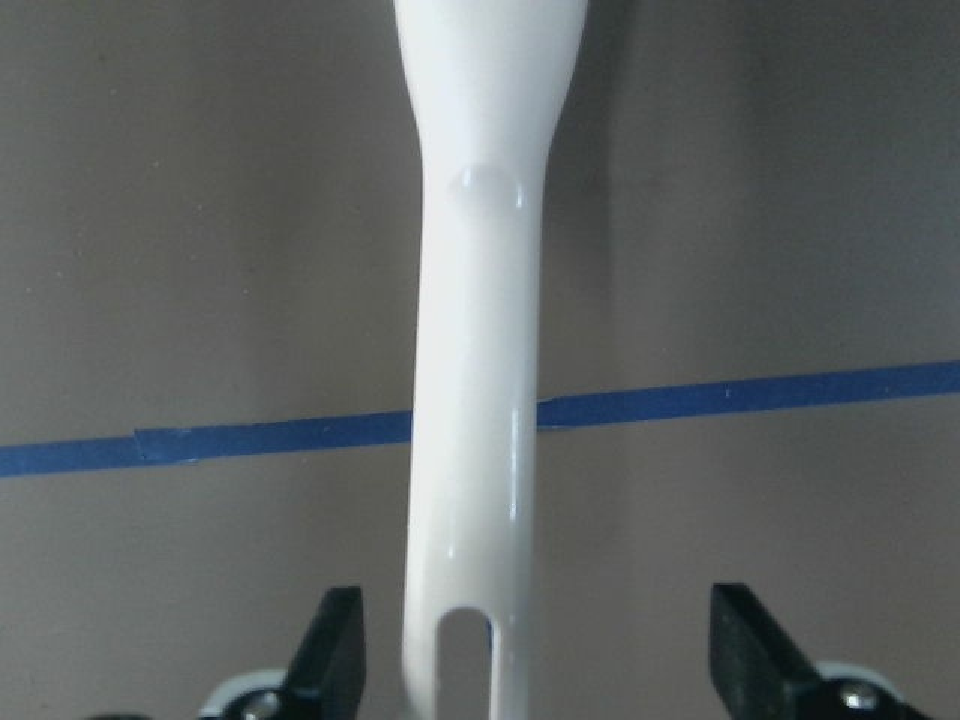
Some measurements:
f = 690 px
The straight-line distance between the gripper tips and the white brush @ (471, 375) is 6.5 cm.
